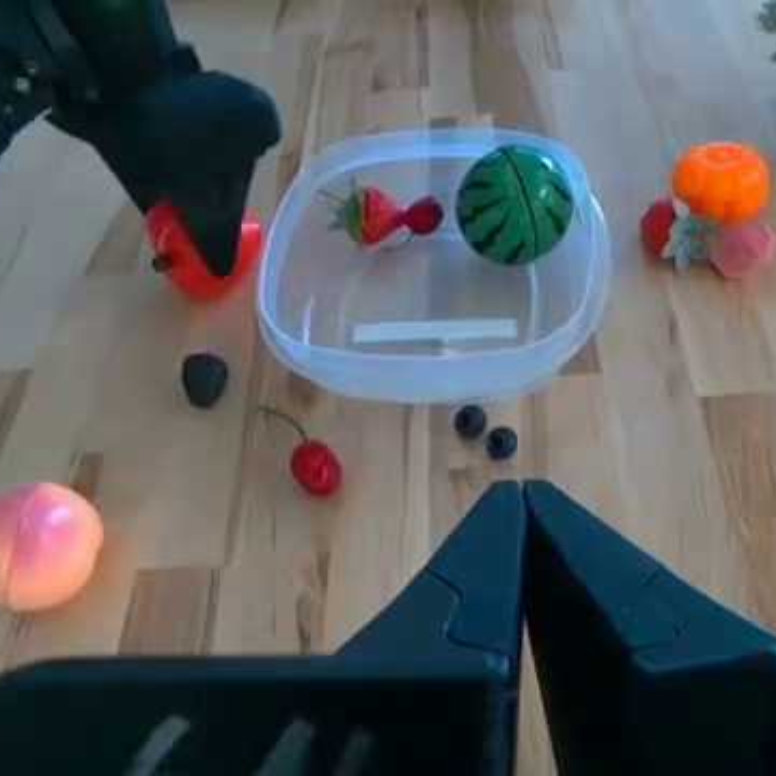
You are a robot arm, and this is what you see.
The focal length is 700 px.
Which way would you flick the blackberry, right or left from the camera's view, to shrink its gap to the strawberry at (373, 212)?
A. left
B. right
B
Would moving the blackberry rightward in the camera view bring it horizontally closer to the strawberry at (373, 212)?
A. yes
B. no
A
